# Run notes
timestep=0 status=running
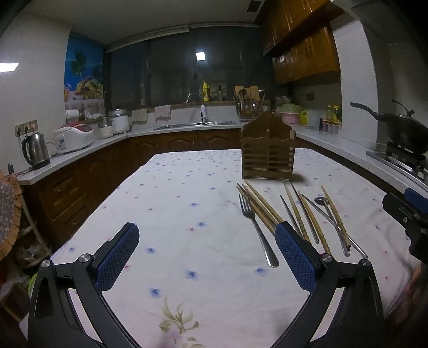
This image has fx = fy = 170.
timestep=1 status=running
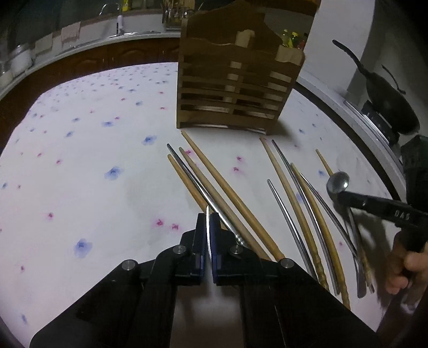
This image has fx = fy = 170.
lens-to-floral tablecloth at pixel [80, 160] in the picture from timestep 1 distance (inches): 5.9
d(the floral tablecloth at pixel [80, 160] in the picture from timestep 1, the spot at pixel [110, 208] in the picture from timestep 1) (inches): 3.1
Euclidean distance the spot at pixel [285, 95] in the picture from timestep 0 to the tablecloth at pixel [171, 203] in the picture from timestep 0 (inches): 85.9
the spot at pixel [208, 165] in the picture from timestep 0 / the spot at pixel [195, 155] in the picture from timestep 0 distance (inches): 5.6
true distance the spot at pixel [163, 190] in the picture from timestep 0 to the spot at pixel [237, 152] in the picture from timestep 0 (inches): 16.2
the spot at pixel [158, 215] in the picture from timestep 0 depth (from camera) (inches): 12.0
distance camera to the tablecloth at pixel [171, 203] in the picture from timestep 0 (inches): 13.7
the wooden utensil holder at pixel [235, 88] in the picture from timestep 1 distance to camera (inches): 6.7
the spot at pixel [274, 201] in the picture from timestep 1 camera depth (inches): 6.2
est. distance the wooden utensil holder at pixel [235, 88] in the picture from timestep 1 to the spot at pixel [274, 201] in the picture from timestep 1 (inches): 5.3
